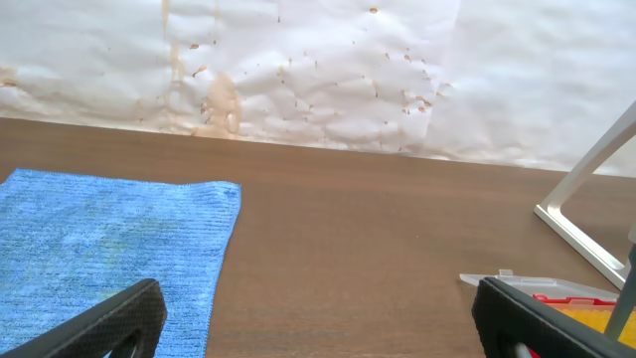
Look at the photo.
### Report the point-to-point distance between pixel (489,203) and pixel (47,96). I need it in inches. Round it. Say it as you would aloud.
thirty-one inches

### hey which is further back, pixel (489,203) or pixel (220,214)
pixel (489,203)

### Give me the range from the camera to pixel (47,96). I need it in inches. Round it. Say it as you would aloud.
twenty-two inches

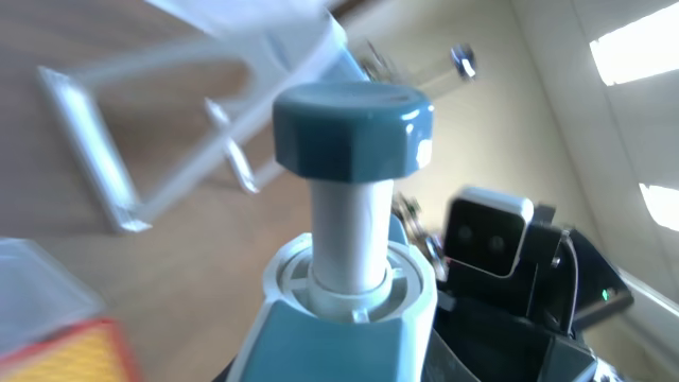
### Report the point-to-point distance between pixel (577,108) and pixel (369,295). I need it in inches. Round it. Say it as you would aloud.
one hundred sixty inches

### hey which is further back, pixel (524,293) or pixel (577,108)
pixel (577,108)

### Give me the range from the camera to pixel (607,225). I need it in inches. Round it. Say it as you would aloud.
one hundred forty-one inches

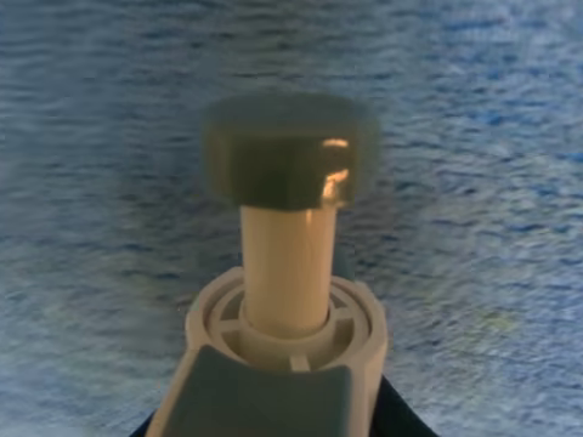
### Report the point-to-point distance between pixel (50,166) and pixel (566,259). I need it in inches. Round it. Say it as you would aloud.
five inches

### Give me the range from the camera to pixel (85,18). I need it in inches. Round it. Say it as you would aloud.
three inches

